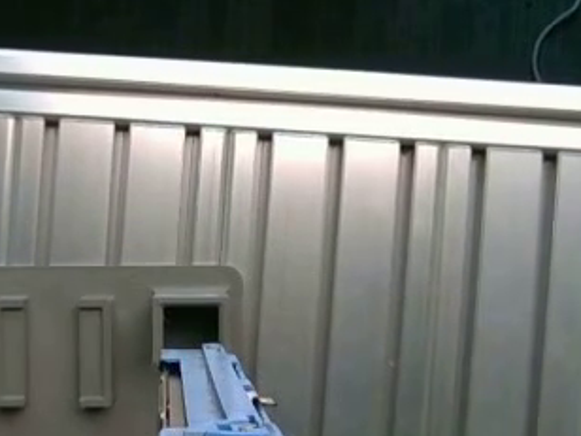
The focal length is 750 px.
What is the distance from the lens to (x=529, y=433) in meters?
0.436

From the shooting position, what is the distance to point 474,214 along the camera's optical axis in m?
0.437

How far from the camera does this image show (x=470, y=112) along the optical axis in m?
0.435

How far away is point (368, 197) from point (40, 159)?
0.184 m

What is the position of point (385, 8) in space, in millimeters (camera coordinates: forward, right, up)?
(1281, 152, 345)

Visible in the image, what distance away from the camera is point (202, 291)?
0.386 metres

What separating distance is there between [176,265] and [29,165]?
0.327ft

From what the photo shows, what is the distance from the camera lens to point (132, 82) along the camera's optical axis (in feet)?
1.341

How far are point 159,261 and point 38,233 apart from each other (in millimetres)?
69

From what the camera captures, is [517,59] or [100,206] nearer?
[100,206]

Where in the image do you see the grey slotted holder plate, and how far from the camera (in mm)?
(55, 406), 392 mm

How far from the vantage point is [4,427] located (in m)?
0.389

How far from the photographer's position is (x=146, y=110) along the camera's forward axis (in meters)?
0.410

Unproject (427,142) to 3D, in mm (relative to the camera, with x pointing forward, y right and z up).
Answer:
(433, 74, 42)

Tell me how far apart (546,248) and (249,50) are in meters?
0.886

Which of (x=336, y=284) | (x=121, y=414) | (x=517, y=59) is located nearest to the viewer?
(x=121, y=414)

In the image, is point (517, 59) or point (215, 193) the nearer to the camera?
point (215, 193)

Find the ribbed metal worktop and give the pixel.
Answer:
[515, 352]

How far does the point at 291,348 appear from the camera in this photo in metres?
0.419
